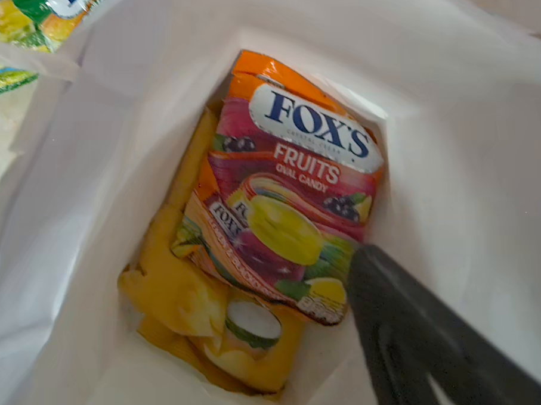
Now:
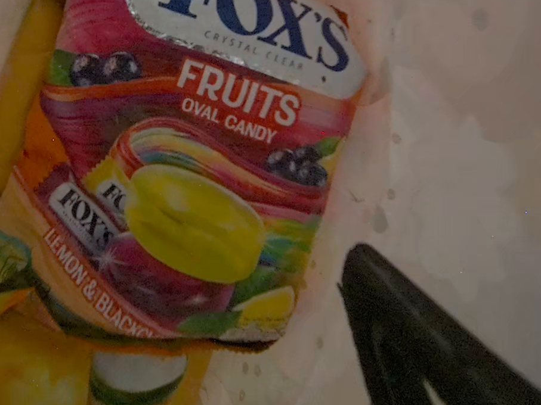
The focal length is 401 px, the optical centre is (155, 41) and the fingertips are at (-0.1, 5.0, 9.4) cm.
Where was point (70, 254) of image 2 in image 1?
[220, 233]
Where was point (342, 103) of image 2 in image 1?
[365, 175]
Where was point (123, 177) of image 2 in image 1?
[246, 200]
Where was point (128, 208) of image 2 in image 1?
[248, 215]
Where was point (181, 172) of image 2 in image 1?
[276, 201]
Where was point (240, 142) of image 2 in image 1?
[308, 190]
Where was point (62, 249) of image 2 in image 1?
[217, 229]
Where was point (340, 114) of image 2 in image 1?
[364, 180]
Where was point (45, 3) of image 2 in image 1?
[211, 113]
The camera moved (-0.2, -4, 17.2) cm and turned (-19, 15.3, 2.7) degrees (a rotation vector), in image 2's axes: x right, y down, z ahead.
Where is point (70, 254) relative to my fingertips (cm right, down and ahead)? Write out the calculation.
In image 1: (220, 233)
Lens distortion: small
Without the rotation = (220, 233) rotated by (19, -15.3, -2.7) degrees = (115, 85)
Disparity in y = 85 - 254 = -169 px
Pixels from centre = 85 - 41 = 44 px
Depth = (focal length * move down - pixels from centre * move ahead) / disparity = (401 * (-4) - 44 * 17.2) / (-169) = (-1604 - 756.8) / (-169) = -2360.8 / (-169) = 14.0 cm
Right of the camera: about -3.0 cm
Down from the camera: about 7.0 cm
From the fingertips = (right, down, depth) - fingertips = (-3.0, 7.0, 14.0) - (-0.1, 5.0, 9.4) = (-2.9, 2.0, 4.6) cm
Between the fingers? no
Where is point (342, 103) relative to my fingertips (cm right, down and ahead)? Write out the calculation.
In image 1: (365, 175)
Lens distortion: small
Without the rotation = (365, 175) rotated by (19, -15.3, -2.7) degrees = (238, 25)
Disparity in x = 238 - 342 = -104 px
Pixels from centre = 238 - 155 = 83 px
Depth = (focal length * move right - pixels from centre * move ahead) / disparity = (401 * (-0.2) - 83 * 17.2) / (-104) = (-80.2 - 1427.6) / (-104) = -1507.8 / (-104) = 14.5 cm
Right of the camera = (x - centre x) * depth / focal length = (342 - 155) * 14.5 / 401 = 6.8 cm
Down from the camera = (y - centre y) * depth / focal length = (103 - 41) * 14.5 / 401 = 2.2 cm
From the fingertips = (right, down, depth) - fingertips = (6.8, 2.2, 14.5) - (-0.1, 5.0, 9.4) = (6.9, -2.8, 5.1) cm
Between the fingers? no
